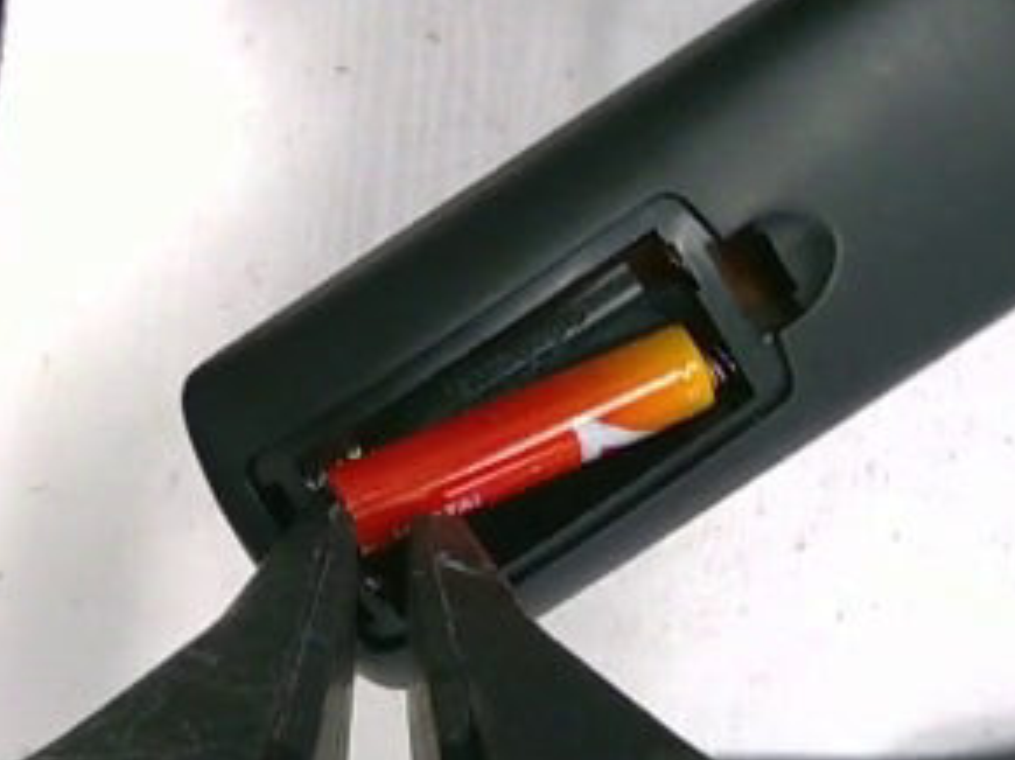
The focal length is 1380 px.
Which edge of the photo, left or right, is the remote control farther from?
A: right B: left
B
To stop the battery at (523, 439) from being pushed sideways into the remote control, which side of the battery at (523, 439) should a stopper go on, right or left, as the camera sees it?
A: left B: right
B
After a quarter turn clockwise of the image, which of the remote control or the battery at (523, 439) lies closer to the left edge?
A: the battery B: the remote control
A
